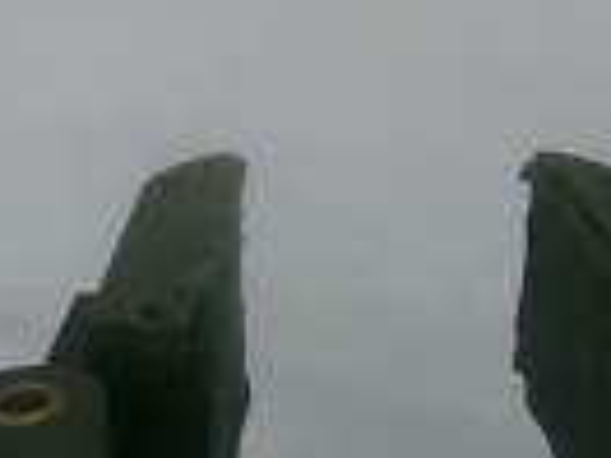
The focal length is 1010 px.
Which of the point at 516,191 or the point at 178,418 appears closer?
the point at 178,418

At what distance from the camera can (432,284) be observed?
0.818ft

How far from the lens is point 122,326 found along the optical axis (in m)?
0.07

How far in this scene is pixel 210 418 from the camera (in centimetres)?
7.8

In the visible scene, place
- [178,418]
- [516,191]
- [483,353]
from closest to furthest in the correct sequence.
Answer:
[178,418]
[483,353]
[516,191]

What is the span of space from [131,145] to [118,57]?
1.73 inches

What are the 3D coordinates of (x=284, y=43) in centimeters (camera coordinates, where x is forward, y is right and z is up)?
(32.0, -0.7, 5.9)

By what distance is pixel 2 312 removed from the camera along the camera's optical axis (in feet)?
0.84

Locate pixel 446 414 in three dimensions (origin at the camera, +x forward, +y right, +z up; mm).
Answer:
(224, 31, -40)

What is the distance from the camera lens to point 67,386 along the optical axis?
71mm

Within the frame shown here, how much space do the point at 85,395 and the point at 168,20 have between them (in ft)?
0.91

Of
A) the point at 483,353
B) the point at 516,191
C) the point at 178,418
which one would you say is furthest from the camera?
the point at 516,191

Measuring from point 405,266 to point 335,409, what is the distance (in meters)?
0.04

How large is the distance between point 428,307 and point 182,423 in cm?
17.2

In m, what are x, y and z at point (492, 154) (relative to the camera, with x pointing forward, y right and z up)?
(0.277, 0.051, 0.021)

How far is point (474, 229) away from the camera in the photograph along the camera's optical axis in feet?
0.85

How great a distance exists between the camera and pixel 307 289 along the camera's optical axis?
0.25 meters

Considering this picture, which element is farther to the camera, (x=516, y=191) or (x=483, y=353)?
(x=516, y=191)

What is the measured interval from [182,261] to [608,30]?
0.26 m

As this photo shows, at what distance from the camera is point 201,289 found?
79 millimetres

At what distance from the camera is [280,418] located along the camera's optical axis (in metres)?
0.23

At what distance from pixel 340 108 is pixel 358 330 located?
8.1 centimetres
